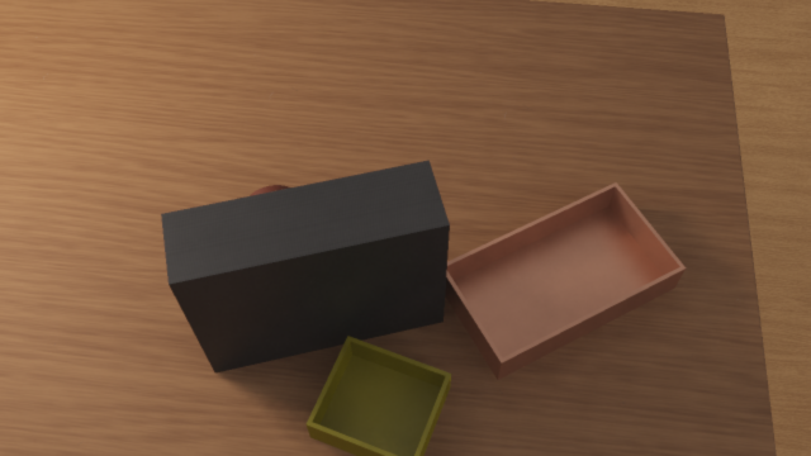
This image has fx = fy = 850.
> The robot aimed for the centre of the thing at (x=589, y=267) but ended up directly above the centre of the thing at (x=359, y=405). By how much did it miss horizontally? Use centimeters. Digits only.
18
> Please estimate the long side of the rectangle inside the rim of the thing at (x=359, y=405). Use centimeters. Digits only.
8
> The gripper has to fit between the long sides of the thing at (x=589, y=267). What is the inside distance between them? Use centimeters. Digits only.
9
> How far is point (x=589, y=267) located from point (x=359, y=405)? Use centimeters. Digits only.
23
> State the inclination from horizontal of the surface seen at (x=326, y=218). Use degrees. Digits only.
0
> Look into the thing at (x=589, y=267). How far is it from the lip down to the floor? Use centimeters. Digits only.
3
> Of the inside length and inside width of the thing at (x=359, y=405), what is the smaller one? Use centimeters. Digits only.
7
